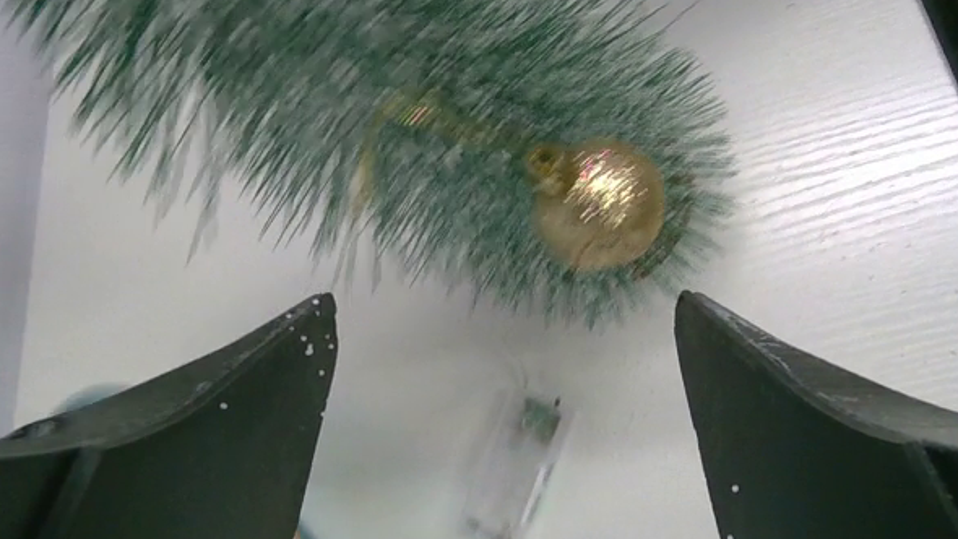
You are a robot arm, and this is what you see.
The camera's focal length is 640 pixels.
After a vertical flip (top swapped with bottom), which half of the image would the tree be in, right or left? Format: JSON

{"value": "left"}

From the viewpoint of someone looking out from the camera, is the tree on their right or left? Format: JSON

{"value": "left"}

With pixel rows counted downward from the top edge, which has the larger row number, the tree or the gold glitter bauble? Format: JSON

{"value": "the gold glitter bauble"}

